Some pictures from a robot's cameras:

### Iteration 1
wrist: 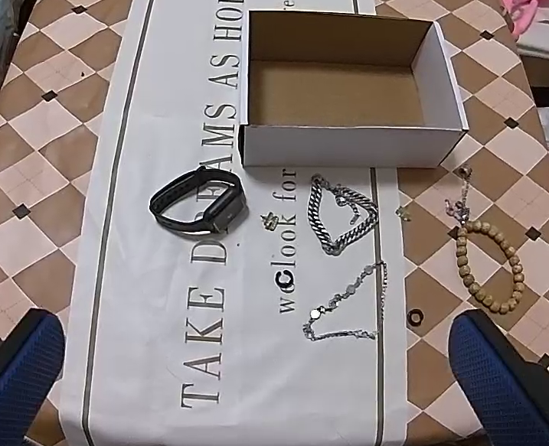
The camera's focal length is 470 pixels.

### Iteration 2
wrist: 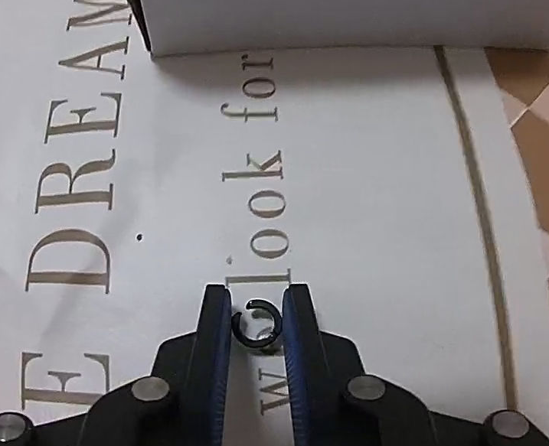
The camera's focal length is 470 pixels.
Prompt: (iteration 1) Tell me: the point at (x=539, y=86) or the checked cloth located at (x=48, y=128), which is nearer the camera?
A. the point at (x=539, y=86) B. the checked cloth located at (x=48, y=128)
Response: B

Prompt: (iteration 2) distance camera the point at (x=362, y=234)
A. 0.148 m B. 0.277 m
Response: A


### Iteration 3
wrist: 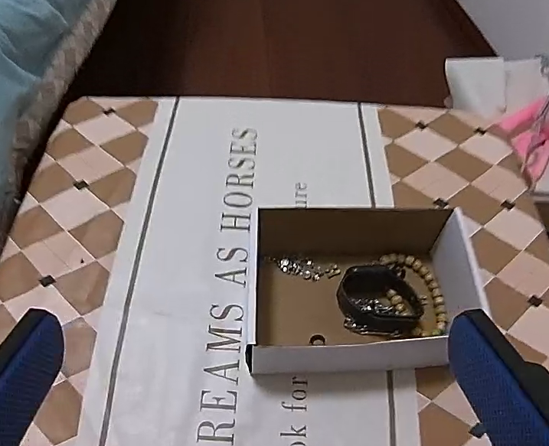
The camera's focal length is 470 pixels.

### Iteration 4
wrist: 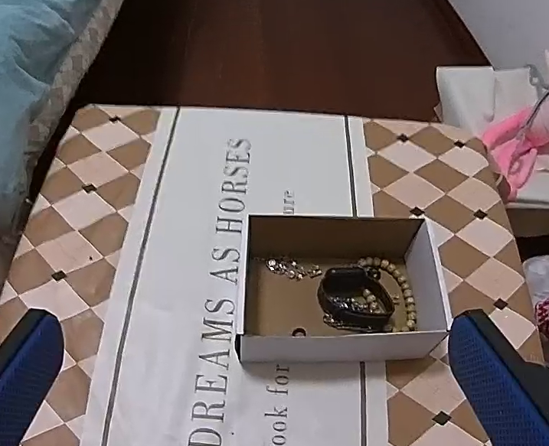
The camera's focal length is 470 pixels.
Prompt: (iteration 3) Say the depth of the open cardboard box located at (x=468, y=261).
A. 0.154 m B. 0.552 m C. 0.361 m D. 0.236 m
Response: C

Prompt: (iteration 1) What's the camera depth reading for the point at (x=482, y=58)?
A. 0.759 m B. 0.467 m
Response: B

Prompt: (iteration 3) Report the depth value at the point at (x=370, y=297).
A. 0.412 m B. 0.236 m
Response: A

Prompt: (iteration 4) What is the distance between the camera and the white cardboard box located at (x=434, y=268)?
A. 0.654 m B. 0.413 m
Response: B

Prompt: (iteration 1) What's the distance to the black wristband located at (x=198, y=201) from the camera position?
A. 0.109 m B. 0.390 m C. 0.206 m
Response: B

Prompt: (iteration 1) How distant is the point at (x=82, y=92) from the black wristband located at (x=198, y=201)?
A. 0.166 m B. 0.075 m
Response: A

